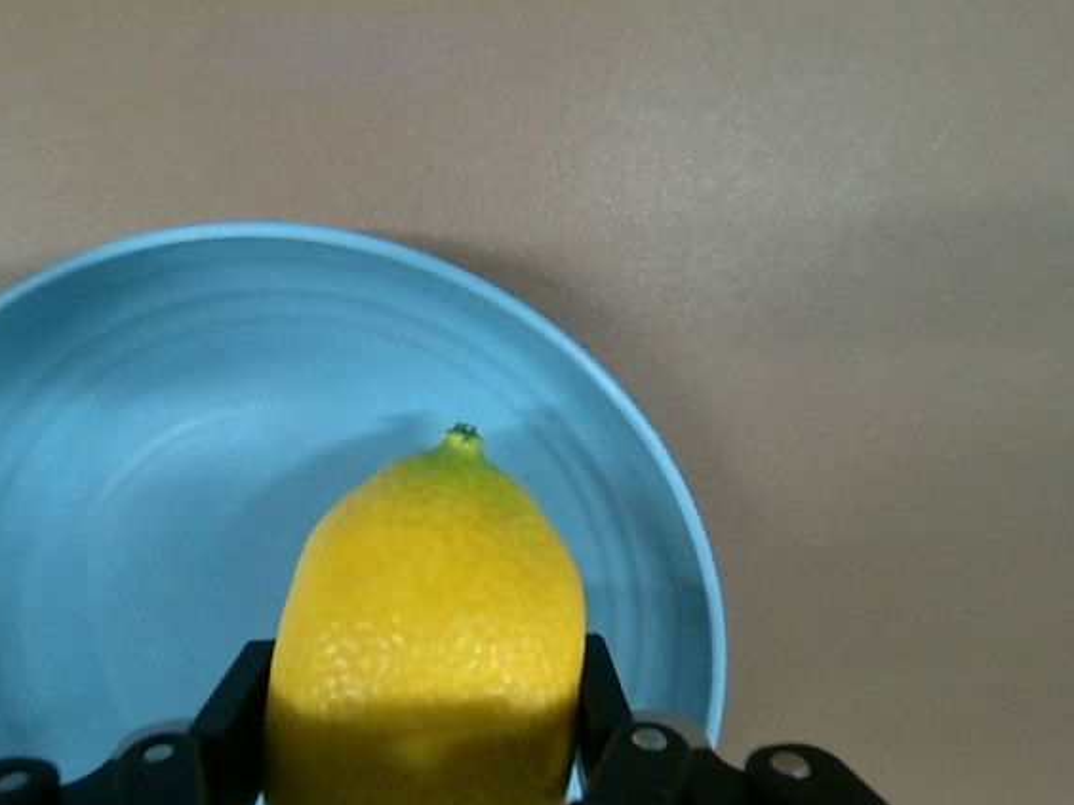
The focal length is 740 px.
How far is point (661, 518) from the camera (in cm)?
16.3
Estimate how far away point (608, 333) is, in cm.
17.6
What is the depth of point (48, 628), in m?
0.18
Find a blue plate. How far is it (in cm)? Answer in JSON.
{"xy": [98, 478], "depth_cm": 17.5}
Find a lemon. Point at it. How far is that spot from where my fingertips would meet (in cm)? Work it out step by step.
Where the fingertips would meet: at (424, 665), depth ≈ 16.4 cm
Lemon: at (427, 668), depth ≈ 11.9 cm
Forward = object depth − fingertip depth = 11.9 − 16.4 = -4.5 cm
Right of the fingertips ≈ 0.3 cm
Down from the fingertips ≈ -1.6 cm
Distance = √(forward² + right² + down²) = √((-4.5)² + 0.3² + (-1.6)²) = 4.8 cm
